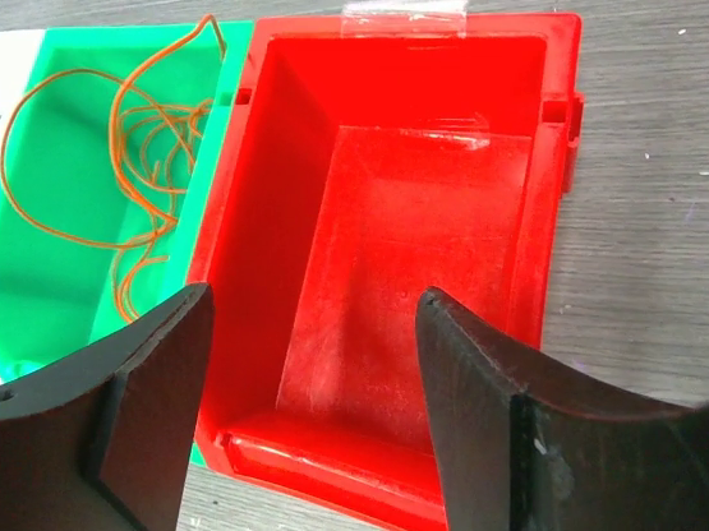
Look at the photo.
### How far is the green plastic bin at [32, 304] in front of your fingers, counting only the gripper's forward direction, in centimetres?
6.0 cm.

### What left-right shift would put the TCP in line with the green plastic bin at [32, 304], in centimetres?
13.4 cm to the left.

